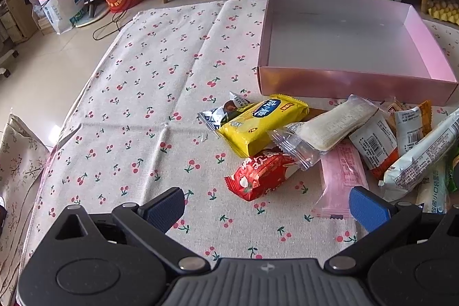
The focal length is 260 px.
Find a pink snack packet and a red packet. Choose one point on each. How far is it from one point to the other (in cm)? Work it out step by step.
Pink snack packet: pixel (341, 171), depth ≈ 19.7 cm
Red packet: pixel (262, 172), depth ≈ 21.3 cm
Gap across the image ≈ 6.4 cm
Depth gap = 21.3 - 19.7 = 1.6 cm
Distance = √(gap across the image² + depth gap²) = √(6.4² + 1.6²) = 6.6 cm
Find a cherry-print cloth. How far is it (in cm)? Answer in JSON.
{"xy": [136, 139], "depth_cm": 27.9}
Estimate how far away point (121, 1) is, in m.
1.14
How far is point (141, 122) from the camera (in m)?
0.29
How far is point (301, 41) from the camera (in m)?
0.36
